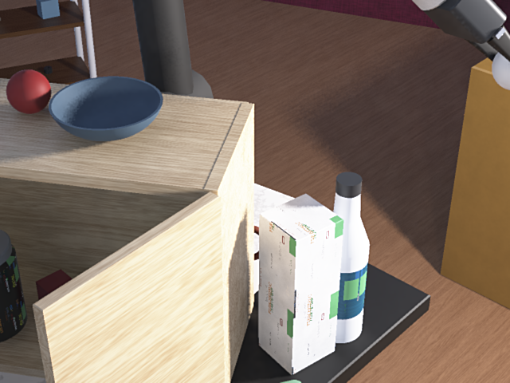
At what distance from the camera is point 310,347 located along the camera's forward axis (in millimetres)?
1100

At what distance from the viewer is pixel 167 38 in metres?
1.238

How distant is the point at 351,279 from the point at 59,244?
40.4 cm

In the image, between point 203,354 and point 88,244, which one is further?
point 88,244

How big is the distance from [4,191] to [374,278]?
0.517 metres

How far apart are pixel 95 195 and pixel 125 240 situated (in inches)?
3.02

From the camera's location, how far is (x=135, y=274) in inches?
32.36

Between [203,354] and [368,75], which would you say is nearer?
[203,354]

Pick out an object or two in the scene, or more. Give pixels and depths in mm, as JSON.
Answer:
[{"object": "bowl", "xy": [106, 108], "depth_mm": 1020}, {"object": "ball", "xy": [29, 92], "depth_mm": 987}]

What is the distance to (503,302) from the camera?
2.403 meters

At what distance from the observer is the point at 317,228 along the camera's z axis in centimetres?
100.8

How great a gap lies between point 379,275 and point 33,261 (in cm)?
48.3

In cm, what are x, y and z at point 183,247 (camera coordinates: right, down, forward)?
(-6.9, 5.4, 86.6)

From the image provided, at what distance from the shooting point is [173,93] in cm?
128.1

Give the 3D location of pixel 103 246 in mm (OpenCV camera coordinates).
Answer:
(-202, 74, 1205)

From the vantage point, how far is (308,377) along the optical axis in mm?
1101

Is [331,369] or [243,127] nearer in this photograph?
[243,127]

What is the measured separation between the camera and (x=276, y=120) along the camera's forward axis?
127.80 inches
